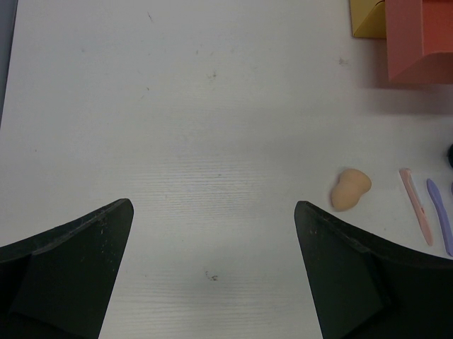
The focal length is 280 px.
Work out the camera-relative left/right, up/down and forward/back move that takes the tan sponge at column 350, row 189 to the spot where the orange drawer at column 417, row 39 is. Give it in cm. Use signs: + is right and up and forward.

[4.1, 15.6, -6.2]

Fingers open to 8 cm. Is the tan sponge narrow enough for them? Write 1 for yes and 0 for no.

1

